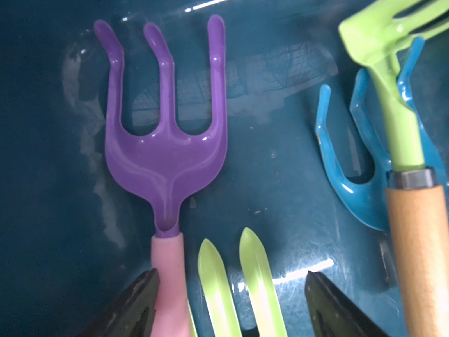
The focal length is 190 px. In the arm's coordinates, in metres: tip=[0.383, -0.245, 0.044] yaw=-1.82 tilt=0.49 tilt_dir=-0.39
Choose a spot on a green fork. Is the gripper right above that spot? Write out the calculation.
Green fork: pixel (376, 34)
Going straight down, the gripper lands at: (227, 258)
Gap right in the image ~ 0.071 m
Gap up in the image ~ 0.112 m
Image right, in the arm's axes = (cos(yaw), sin(yaw)) = (cos(-1.82), sin(-1.82)) = (-0.247, -0.969)
Image up, in the arm's axes = (-sin(yaw), cos(yaw)) = (0.969, -0.247)
Move = gap right * image right + gap up * image up = 0.071 * (-0.247, -0.969) + 0.112 * (0.969, -0.247) = (0.091, -0.096) m
Target = tip + move = (0.383, -0.245) + (0.091, -0.096) = (0.474, -0.341) m
Length of the move = sqrt(0.091**2 + (-0.096)**2) = 0.132 m
Lined up (within 0.02 m)? 0.132 >= 0.02, so no
